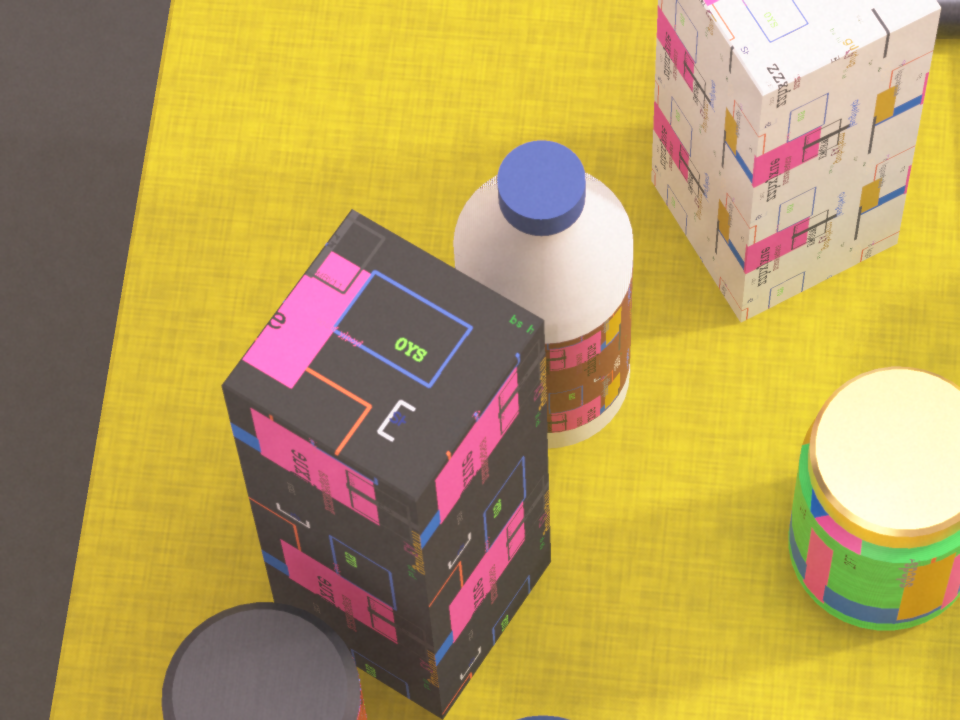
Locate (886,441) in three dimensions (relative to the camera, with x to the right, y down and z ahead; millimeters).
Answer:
(141, 28, 1188)

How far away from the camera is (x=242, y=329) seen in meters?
1.319

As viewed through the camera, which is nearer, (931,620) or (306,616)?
(306,616)

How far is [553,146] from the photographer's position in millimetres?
1166

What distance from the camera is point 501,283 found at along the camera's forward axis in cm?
118.8

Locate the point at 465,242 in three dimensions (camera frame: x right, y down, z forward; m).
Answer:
(-0.005, -0.041, 1.198)

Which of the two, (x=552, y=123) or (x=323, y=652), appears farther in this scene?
(x=552, y=123)

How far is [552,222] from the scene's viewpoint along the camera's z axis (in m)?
1.158

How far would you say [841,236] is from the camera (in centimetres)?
129.0

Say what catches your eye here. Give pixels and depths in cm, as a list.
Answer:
- jar (881, 500): 117.9 cm
- box (398, 457): 106.1 cm

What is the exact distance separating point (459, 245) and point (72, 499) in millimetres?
909

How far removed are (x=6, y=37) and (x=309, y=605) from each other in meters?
1.046

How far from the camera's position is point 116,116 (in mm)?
2176

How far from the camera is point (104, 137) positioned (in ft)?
7.121

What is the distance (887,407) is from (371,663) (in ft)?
0.690

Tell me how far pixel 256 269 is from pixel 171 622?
0.483 feet

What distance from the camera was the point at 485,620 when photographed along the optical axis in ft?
4.029

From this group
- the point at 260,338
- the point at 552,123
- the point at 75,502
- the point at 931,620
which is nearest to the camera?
the point at 260,338
